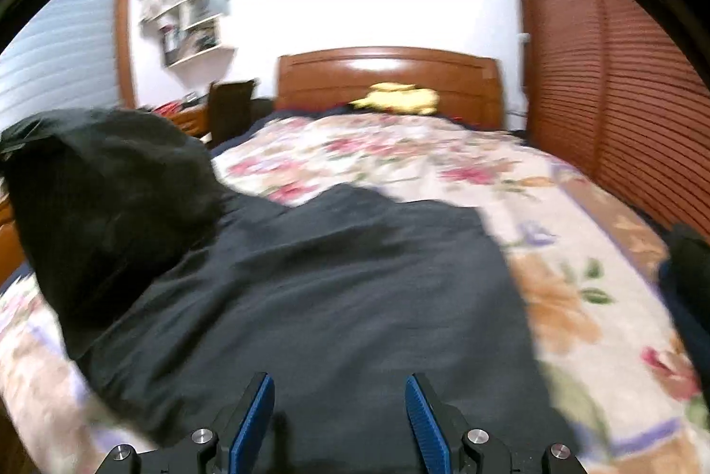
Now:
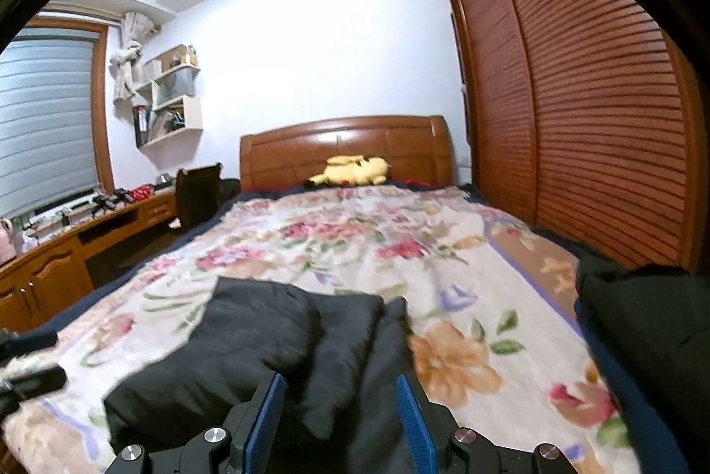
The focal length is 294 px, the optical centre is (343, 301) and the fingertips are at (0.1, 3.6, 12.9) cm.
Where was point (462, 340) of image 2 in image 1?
[553, 279]
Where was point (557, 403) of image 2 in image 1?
[651, 369]
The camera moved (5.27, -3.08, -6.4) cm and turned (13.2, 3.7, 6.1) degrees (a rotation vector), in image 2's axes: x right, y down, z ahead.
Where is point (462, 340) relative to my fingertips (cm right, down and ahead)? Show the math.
Same point in image 1: (553, 279)
Lens distortion: too large to triangulate
Depth by eye ≈ 29.4 cm
Right of the camera ≈ 12.8 cm
Down from the camera ≈ 4.1 cm
From the fingertips = (right, down, depth) - fingertips = (12.8, 4.1, 29.4) - (0.1, 3.6, 12.9) = (12.7, 0.5, 16.5) cm
Between the fingers? no
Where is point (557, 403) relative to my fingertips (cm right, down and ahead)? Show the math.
Same point in image 1: (651, 369)
Lens distortion: too large to triangulate
Depth by eye ≈ 18.9 cm
Right of the camera ≈ 18.1 cm
Down from the camera ≈ 8.6 cm
From the fingertips = (right, down, depth) - fingertips = (18.1, 8.6, 18.9) - (0.1, 3.6, 12.9) = (18.0, 5.0, 6.0) cm
Between the fingers? no
